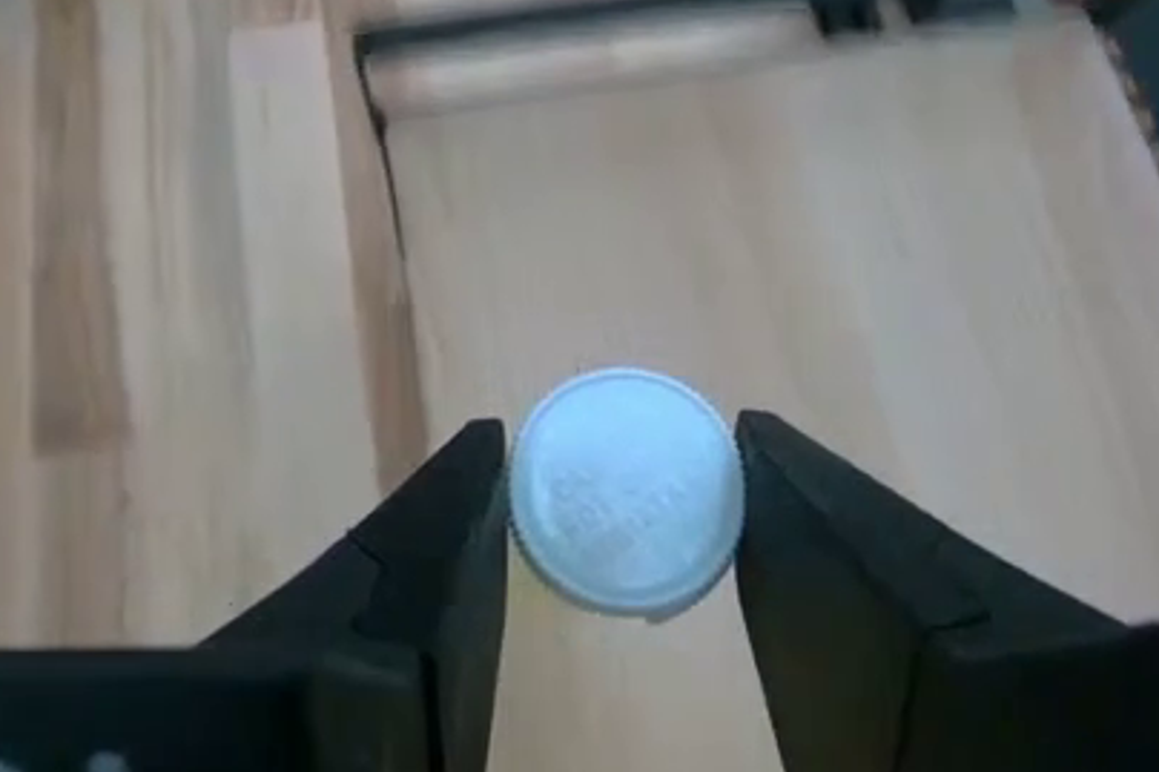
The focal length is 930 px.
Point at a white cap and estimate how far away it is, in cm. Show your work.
Position in the image: (626, 472)
Opposite edges: (626, 368), (626, 615)
Apparent size = 615 − 368 = 247 px
Physical size ≈ 2.6 cm
Distance from the camera = focal length × physical size ÷ apparent size = 930 × 2.6 ÷ 247 = 9.8 cm
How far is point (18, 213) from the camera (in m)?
0.394
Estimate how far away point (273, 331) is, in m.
0.377
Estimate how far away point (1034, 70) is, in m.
0.248
